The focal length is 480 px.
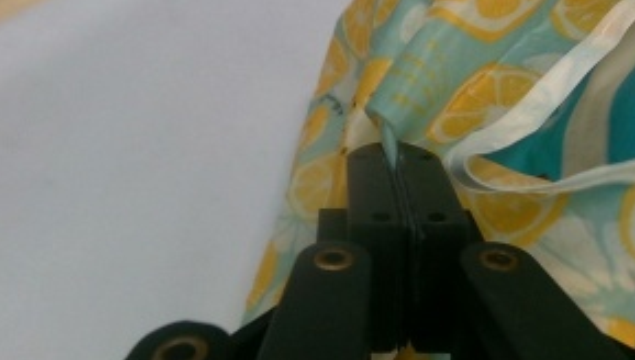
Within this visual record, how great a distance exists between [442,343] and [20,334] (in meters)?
0.292

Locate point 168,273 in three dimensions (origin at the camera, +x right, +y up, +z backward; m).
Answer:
(-0.095, -0.060, -0.315)

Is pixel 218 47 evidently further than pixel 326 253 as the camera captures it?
Yes

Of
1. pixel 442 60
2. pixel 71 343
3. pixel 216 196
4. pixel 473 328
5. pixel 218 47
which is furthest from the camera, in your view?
pixel 218 47

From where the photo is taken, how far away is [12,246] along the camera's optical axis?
0.988ft

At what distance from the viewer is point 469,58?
0.122 meters

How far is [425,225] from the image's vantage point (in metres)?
0.077

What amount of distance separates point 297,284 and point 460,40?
8.2cm

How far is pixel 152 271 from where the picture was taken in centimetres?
31.3

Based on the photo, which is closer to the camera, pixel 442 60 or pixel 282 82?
pixel 442 60

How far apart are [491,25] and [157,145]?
266 mm

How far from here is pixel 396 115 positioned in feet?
0.386

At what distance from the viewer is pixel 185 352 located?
2.41 inches

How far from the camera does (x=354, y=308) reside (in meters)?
0.062

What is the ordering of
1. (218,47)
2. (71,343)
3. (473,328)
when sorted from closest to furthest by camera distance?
(473,328) < (71,343) < (218,47)

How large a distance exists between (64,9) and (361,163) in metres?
0.333

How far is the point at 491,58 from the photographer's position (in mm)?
125

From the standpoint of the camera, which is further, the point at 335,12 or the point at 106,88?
the point at 335,12

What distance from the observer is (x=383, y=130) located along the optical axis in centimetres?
11.9

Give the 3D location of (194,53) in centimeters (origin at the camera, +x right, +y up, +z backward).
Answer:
(-9.2, 9.5, -35.9)

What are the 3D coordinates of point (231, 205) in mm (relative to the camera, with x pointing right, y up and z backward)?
(-59, -17, -335)

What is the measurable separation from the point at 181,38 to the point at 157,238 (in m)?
0.150

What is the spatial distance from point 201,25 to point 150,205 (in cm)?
14.4
